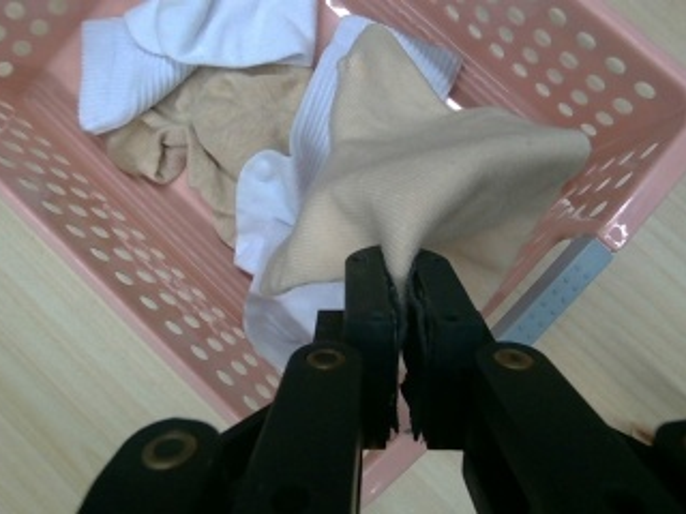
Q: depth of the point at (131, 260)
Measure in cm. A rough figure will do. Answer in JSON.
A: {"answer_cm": 22}
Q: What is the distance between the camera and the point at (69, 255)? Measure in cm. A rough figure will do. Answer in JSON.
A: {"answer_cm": 19}
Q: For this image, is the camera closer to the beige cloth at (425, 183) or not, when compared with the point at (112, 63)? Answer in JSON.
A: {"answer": true}
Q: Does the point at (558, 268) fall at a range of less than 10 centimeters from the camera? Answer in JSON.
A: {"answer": false}
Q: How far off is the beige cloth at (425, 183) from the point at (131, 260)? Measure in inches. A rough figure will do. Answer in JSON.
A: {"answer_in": 6}
